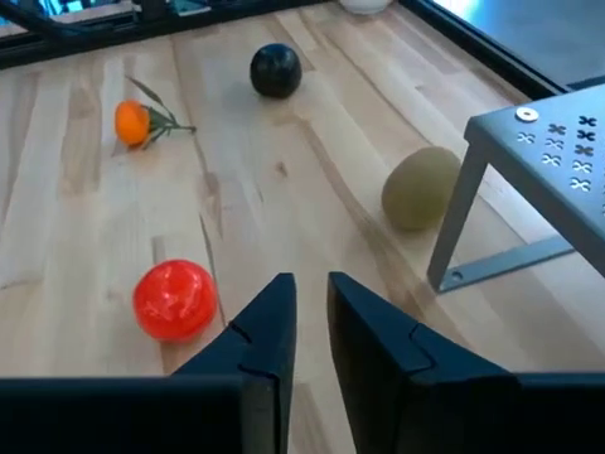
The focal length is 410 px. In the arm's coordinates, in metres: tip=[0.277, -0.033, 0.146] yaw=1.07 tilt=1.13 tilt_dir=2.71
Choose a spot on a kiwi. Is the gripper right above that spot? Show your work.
Kiwi: pixel (421, 187)
Going straight down, the gripper lands: below the image
Offset right in the image ≈ 0.076 m
Offset up in the image ≈ 0.165 m
Image right, in the arm's axes = (cos(yaw), sin(yaw)) = (cos(1.07), sin(1.07)) = (0.480, 0.877)
Image up, in the arm's axes = (-sin(yaw), cos(yaw)) = (-0.877, 0.480)
Move = offset right × image right + offset up × image up = 0.076 × (0.480, 0.877) + 0.165 × (-0.877, 0.480) = (-0.108, 0.146) m
New position = tip + move = (0.277, -0.033) + (-0.108, 0.146) = (0.169, 0.113) m
Length of the move = √((-0.108)² + 0.146²) = 0.182 m
Lined up (within 0.02 m)? 0.182 ≥ 0.02, so no
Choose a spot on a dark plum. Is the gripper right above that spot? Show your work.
Dark plum: pixel (276, 69)
Going straight down, the gripper lands: below the image
Offset right in the image ≈ -0.031 m
Offset up in the image ≈ 0.364 m
Image right, in the arm's axes = (cos(yaw), sin(yaw)) = (cos(1.07), sin(1.07)) = (0.480, 0.877)
Image up, in the arm's axes = (-sin(yaw), cos(yaw)) = (-0.877, 0.480)
Move = offset right × image right + offset up × image up = -0.031 × (0.480, 0.877) + 0.364 × (-0.877, 0.480) = (-0.334, 0.148) m
New position = tip + move = (0.277, -0.033) + (-0.334, 0.148) = (-0.057, 0.115) m
Length of the move = √((-0.334)² + 0.148²) = 0.365 m
Lined up (within 0.02 m)? 0.365 ≥ 0.02, so no
